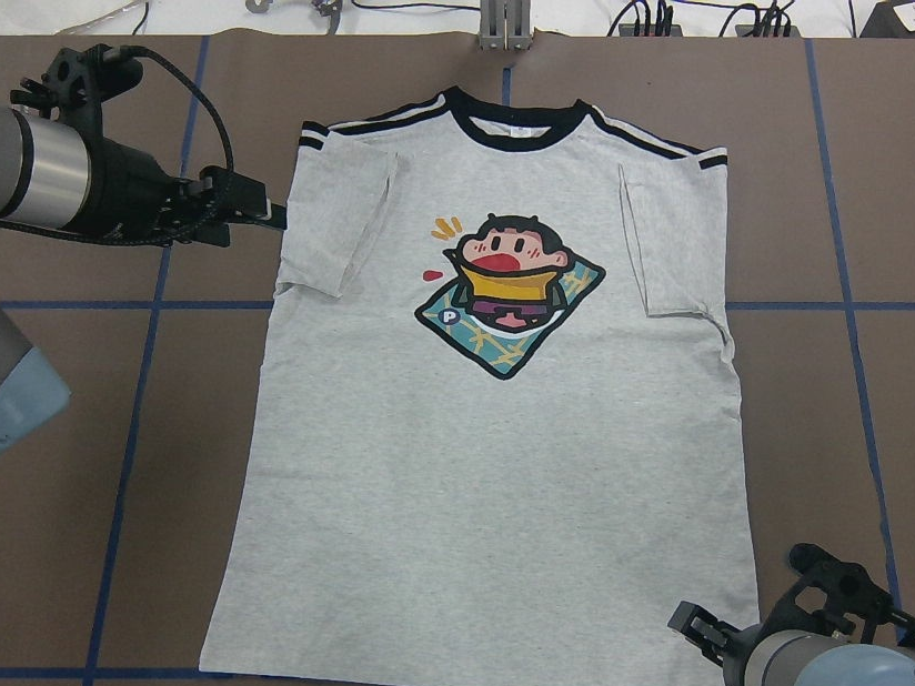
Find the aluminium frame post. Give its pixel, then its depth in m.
(505, 24), 0.992 m
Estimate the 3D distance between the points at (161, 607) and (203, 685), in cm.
8.9
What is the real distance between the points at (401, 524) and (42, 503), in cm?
37.7
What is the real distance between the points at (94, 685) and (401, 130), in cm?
70.6
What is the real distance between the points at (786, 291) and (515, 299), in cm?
31.7
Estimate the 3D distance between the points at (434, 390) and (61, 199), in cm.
41.0
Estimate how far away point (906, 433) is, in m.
0.853
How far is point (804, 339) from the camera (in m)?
0.892
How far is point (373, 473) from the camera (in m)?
0.826
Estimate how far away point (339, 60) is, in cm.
102.5
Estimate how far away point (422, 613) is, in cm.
77.1
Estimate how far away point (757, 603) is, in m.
0.782
